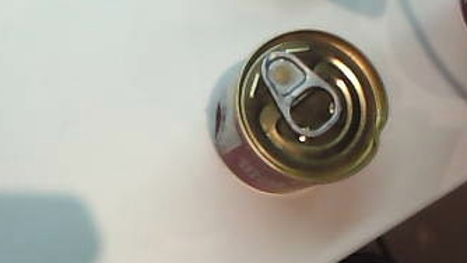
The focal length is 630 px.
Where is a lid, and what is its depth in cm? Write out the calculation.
Position in the image: (311, 93)
Edges: (312, 31), (312, 181)
Size in pixels = 181 - 31 = 150 px
Physical size ≈ 5.3 cm
Distance from the camera = focal length × physical size / size in pixels = 630 × 5.3 / 150 = 22.3 cm
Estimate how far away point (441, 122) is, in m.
0.26
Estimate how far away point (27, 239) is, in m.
0.23
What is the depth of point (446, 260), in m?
1.10
